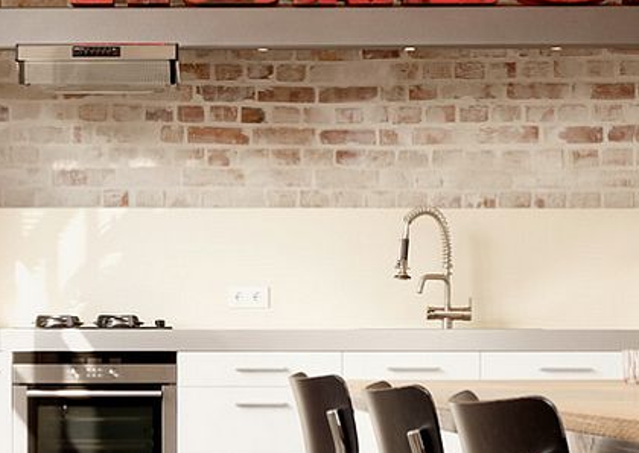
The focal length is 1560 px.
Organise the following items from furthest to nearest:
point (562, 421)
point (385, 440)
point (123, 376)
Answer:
point (123, 376)
point (385, 440)
point (562, 421)

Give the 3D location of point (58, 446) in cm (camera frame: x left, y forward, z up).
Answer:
(95, 571, -80)

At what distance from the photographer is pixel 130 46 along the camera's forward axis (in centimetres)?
599

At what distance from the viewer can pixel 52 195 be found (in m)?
6.59

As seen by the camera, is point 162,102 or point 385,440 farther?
point 162,102

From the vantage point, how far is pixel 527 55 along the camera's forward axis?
6558 millimetres

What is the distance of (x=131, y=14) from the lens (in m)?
6.03

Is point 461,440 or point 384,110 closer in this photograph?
point 461,440

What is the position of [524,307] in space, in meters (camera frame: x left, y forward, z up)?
(-0.85, 6.42, -0.34)

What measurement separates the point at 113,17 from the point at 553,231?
198 cm

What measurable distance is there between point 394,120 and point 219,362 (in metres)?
1.44

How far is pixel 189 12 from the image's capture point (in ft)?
19.6

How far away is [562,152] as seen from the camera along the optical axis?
21.5 ft

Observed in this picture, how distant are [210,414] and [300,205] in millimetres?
1199

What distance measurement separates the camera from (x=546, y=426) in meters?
2.01

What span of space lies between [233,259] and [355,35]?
3.68ft

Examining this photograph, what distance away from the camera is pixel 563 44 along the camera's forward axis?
593 cm

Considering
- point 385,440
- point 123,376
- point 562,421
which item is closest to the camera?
point 562,421

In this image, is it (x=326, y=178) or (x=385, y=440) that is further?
(x=326, y=178)

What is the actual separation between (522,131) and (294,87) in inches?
38.5

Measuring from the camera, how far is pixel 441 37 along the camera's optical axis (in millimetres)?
5951

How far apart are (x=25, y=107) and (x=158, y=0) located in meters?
0.74

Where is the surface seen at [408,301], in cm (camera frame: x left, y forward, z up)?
(-37, 645, -31)
